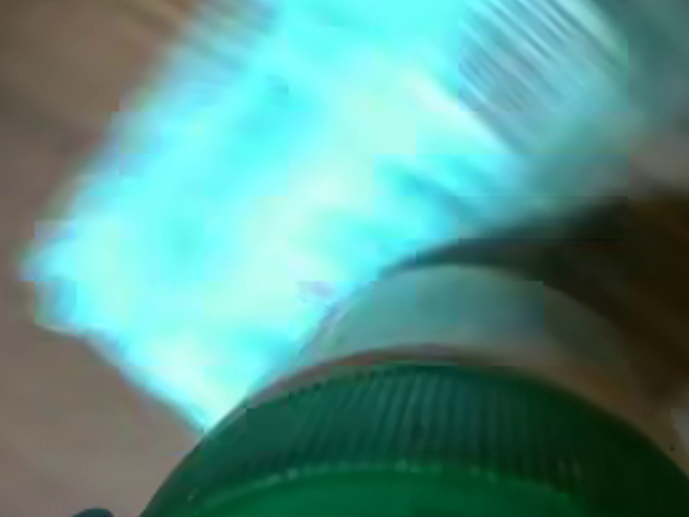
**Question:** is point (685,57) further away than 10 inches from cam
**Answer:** Nope.

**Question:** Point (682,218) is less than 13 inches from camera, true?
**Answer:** Yep.

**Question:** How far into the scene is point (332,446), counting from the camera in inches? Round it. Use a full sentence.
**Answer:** Point (332,446) has a depth from the camera of 3 inches.

